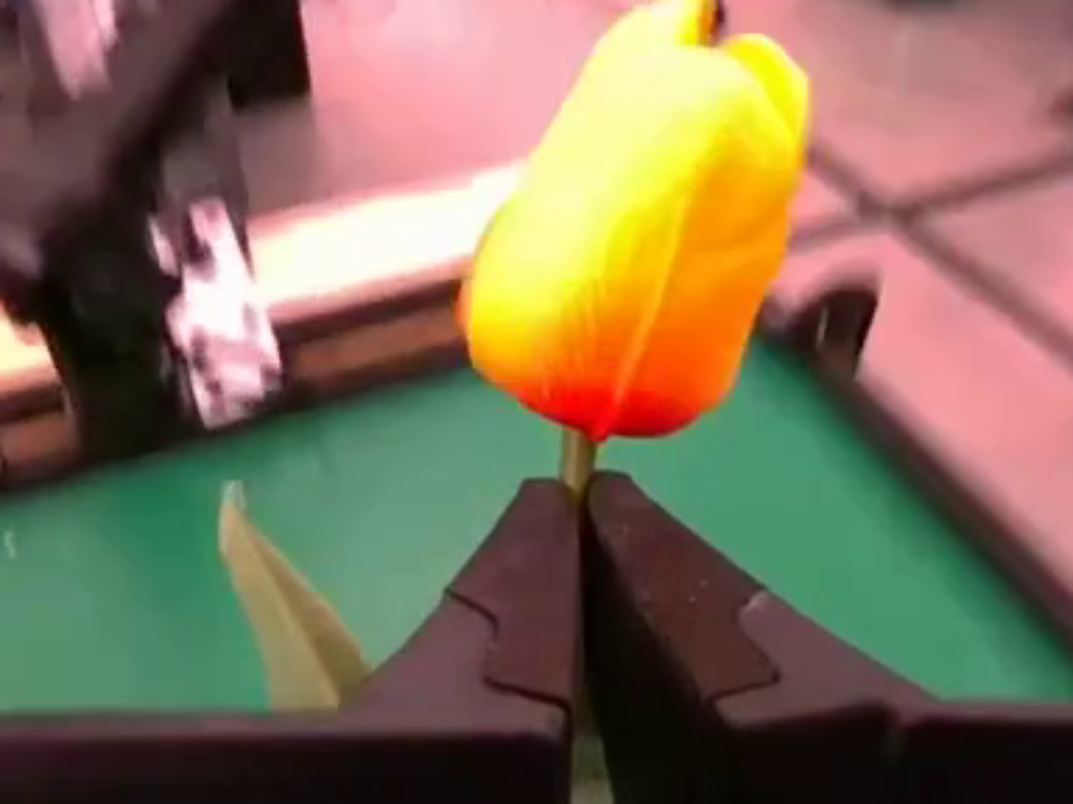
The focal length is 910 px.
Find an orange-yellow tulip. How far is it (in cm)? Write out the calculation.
Position in the image: (635, 238)
Edges: (547, 415), (764, 40)
Size in the image = √((764 - 547)² + (415 - 40)²) = 433 px
Real size ≈ 4.7 cm
Distance from the camera = focal length × real size / size in the image = 910 × 4.7 / 433 = 9.9 cm
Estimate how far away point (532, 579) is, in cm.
7.7
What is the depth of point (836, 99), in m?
2.772
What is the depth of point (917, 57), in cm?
296.6
